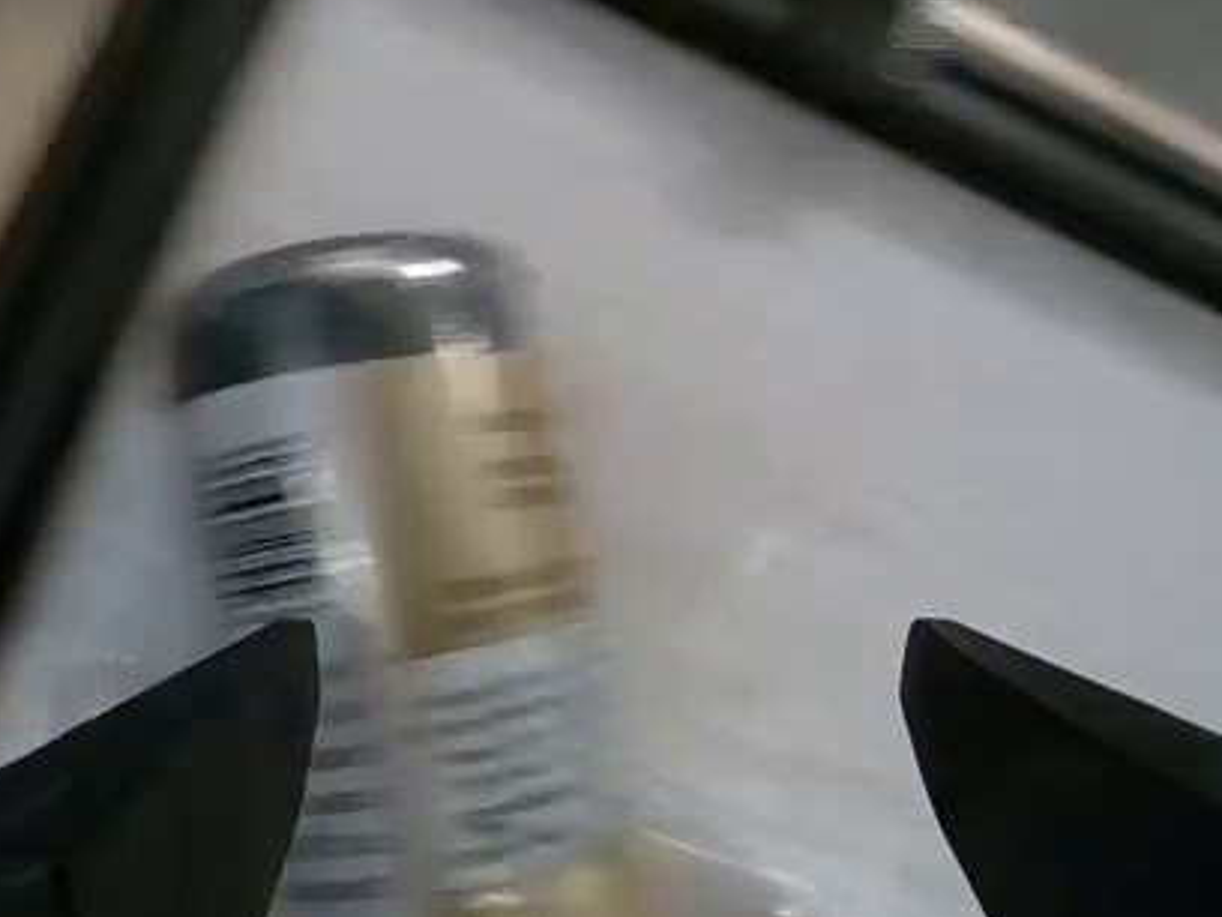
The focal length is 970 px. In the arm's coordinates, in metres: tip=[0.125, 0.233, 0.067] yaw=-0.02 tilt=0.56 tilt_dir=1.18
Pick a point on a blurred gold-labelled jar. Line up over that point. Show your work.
Blurred gold-labelled jar: at (426, 579)
Going straight down, the gripper lands at: (580, 669)
Error right in the image: about -0.021 m
Error up in the image: about 0.012 m
Image right, in the arm's axes = (cos(yaw), sin(yaw)) = (cos(-0.02), sin(-0.02)) = (1.000, -0.020)
Image up, in the arm's axes = (-sin(yaw), cos(yaw)) = (0.020, 1.000)
Move = error right * image right + error up * image up = -0.021 * (1.000, -0.020) + 0.012 * (0.020, 1.000) = (-0.021, 0.012) m
New position = tip + move = (0.125, 0.233) + (-0.021, 0.012) = (0.104, 0.245) m
Length of the move = sqrt((-0.021)^2 + 0.012^2) = 0.024 m
Lined up already (within 0.02 m)? 0.024 >= 0.02, so no
